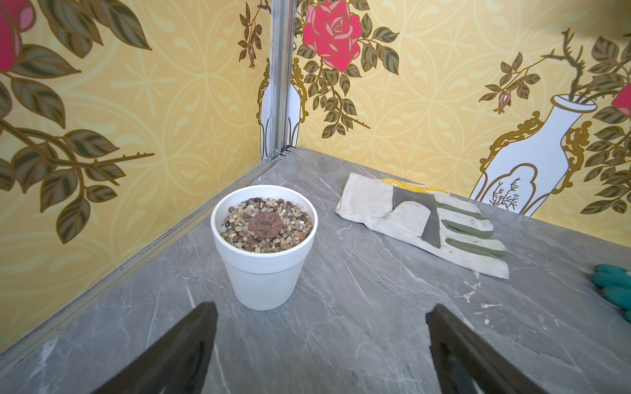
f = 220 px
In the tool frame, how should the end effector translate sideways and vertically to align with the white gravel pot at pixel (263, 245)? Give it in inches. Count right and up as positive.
(-1.8, -1.4)
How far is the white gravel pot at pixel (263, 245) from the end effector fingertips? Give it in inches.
4.0
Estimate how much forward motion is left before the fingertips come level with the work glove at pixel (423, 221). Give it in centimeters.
23.1
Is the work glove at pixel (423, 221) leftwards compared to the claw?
no
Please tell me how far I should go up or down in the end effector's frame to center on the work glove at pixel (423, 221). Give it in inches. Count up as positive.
-4.4
